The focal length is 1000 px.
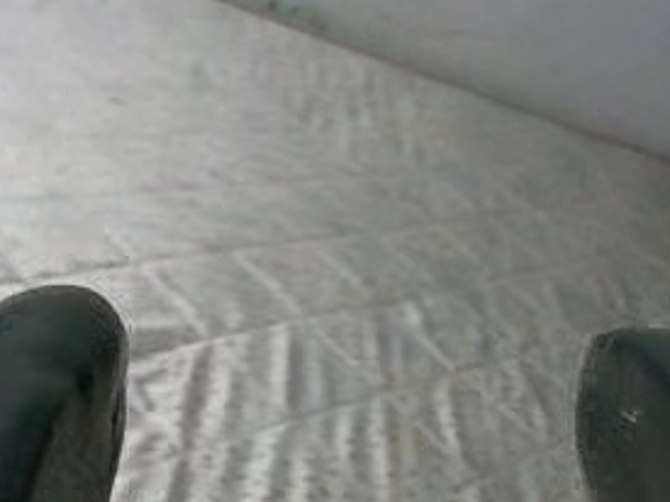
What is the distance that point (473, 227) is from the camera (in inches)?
41.55

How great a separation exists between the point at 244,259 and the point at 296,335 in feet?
0.316

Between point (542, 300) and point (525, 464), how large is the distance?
268mm

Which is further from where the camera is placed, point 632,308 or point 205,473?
point 632,308

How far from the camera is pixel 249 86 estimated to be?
1154 mm

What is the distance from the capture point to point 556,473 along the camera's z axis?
0.746 metres

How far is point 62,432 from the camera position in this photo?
7.5cm

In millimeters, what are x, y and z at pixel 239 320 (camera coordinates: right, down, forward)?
(-73, 54, 759)

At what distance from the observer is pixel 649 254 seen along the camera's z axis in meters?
1.176

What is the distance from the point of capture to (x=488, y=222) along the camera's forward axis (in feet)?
3.554

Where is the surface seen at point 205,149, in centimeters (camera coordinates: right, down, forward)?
(-12.7, -9.9, 98.0)

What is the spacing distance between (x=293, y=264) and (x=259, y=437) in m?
0.236

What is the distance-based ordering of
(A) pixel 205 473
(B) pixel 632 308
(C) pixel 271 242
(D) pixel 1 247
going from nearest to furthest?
(A) pixel 205 473 < (D) pixel 1 247 < (C) pixel 271 242 < (B) pixel 632 308

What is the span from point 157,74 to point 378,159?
26.2 cm

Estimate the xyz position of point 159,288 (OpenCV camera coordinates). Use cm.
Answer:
(-13.4, 2.9, 75.4)

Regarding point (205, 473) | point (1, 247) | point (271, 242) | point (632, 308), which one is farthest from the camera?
point (632, 308)

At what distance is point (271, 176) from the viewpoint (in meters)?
0.986

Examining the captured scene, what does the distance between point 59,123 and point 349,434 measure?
0.429 m

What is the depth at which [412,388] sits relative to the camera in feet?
2.525

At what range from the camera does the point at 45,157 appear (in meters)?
0.859

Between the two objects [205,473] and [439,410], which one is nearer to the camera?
[205,473]

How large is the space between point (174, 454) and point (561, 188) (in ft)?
2.520
